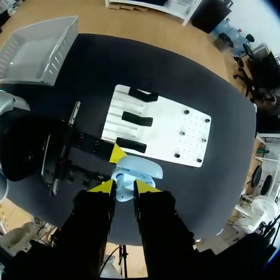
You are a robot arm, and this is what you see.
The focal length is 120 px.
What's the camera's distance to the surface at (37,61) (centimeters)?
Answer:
approx. 23.8 cm
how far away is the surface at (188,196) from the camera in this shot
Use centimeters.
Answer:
approx. 34.5 cm
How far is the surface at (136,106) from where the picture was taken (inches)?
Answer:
approx. 11.7 in
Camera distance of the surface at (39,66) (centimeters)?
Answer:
approx. 24.2 cm
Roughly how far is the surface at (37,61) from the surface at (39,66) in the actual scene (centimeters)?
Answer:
approx. 3.2 cm
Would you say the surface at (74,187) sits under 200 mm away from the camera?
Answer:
no
